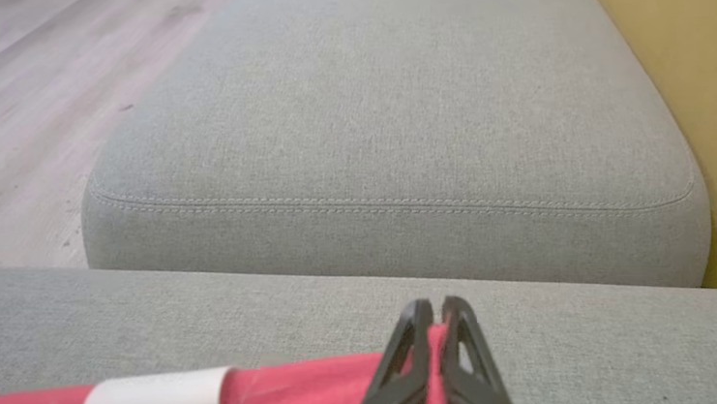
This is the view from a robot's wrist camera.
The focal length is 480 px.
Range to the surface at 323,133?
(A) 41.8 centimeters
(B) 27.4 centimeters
A
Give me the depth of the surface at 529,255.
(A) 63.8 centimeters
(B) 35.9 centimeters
B
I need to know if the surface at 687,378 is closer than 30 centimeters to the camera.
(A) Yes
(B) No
A
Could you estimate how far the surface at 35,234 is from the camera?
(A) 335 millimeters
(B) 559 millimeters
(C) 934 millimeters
C
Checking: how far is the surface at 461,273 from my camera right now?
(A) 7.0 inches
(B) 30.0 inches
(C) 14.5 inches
C
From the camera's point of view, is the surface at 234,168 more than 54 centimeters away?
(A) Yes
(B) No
B
